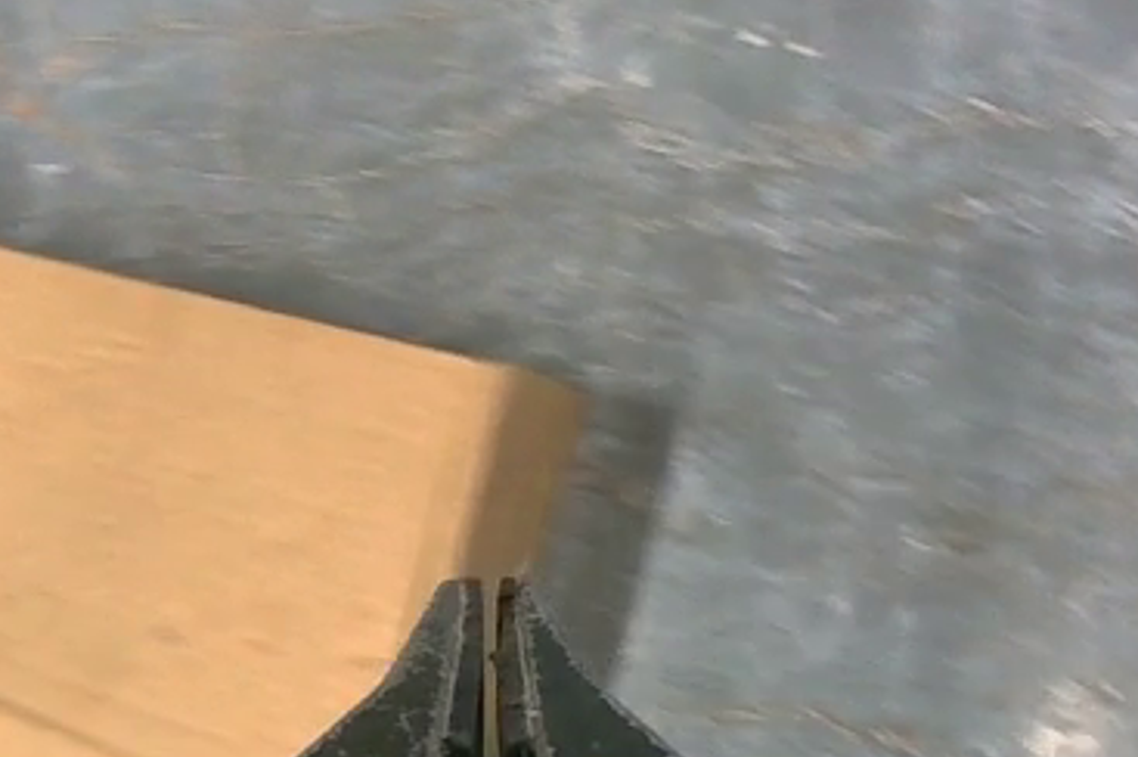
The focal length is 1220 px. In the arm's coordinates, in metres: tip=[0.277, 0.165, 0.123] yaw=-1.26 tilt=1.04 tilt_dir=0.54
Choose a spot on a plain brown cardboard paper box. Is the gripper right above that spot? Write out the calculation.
Plain brown cardboard paper box: at (79, 541)
Where the gripper would land: (677, 609)
Gap right in the image ≈ -0.108 m
Gap up in the image ≈ 0.015 m
Image right, in the arm's axes = (cos(yaw), sin(yaw)) = (cos(-1.26), sin(-1.26)) = (0.306, -0.952)
Image up, in the arm's axes = (-sin(yaw), cos(yaw)) = (0.952, 0.306)
Move = gap right × image right + gap up × image up = -0.108 × (0.306, -0.952) + 0.015 × (0.952, 0.306) = (-0.019, 0.107) m
Target = tip + move = (0.277, 0.165) + (-0.019, 0.107) = (0.258, 0.272) m
Distance to move = √((-0.019)² + 0.107²) = 0.109 m
Lined up (within 0.02 m)? 0.109 ≥ 0.02, so no
